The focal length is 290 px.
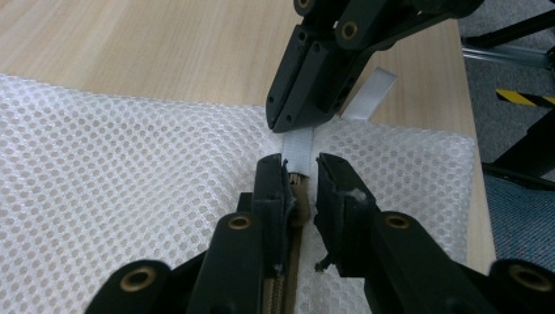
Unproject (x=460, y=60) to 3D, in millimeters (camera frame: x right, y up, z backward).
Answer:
(99, 52, -153)

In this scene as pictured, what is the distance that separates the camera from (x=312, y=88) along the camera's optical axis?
0.093 m

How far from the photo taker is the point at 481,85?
0.993m

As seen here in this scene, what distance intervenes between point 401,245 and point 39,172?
13.7 centimetres

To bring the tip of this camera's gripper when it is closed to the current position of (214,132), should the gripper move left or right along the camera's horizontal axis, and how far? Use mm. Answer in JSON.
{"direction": "left", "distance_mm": 38}

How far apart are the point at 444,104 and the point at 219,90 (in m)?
0.112

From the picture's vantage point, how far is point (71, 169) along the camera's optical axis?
0.385 feet

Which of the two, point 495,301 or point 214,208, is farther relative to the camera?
point 214,208

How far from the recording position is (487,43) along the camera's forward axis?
101.3 cm

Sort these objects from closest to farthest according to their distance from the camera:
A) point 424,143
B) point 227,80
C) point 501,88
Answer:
point 424,143 < point 227,80 < point 501,88

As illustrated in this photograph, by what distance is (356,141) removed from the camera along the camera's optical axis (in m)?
0.120

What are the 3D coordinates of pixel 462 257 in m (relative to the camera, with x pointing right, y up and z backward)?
(0.067, -0.036, -0.102)

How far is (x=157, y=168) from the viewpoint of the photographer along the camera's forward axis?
11.9cm

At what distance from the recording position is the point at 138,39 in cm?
15.4

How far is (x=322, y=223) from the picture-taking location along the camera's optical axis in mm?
83

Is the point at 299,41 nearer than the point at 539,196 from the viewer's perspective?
Yes

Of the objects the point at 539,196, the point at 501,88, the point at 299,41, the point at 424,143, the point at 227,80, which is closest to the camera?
the point at 299,41

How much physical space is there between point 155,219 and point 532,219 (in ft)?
0.629

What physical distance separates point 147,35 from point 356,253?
154mm

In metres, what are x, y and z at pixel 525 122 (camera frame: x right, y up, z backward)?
(0.826, 0.117, -0.939)

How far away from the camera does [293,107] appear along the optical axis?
101mm

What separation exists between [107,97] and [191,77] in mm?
40

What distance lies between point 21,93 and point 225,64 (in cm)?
9.4

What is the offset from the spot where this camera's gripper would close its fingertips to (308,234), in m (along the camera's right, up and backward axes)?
(0.001, -0.019, 0.018)

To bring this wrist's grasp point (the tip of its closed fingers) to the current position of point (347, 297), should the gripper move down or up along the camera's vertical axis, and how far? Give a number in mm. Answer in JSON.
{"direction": "down", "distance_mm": 40}

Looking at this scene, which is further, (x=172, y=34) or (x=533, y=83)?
(x=533, y=83)

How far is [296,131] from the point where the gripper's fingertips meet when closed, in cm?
1.9
